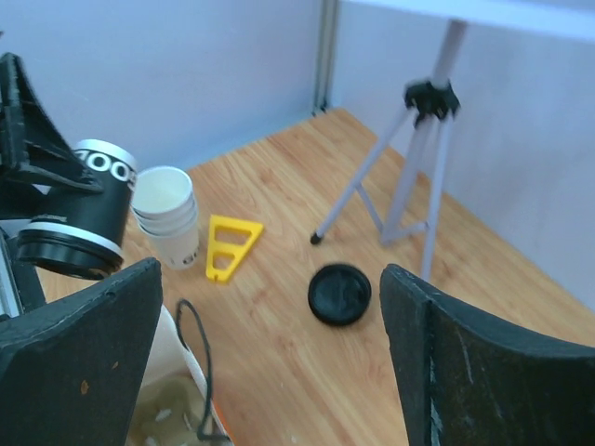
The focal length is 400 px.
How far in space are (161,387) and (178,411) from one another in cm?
4.5

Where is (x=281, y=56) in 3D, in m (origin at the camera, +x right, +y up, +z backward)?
(-0.034, 0.349, -0.830)

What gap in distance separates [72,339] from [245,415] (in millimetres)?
489

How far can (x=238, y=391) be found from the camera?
1.765ft

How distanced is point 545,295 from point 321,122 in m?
0.56

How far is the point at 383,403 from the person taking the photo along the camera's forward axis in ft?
1.76

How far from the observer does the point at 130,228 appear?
699mm

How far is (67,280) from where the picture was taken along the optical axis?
0.63 meters

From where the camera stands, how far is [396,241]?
70.8cm

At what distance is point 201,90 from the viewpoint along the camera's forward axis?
77.3 cm

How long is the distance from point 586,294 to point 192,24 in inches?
30.74

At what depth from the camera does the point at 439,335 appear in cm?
9.2

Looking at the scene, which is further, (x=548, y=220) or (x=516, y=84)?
(x=548, y=220)

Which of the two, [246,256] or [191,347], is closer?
[191,347]

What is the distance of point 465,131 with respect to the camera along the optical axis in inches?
27.27

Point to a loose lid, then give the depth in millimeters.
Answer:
(340,294), 601 millimeters

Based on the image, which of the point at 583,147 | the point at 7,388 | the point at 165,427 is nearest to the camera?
the point at 7,388

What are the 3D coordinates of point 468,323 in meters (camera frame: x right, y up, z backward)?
(0.036, -0.022, -0.086)
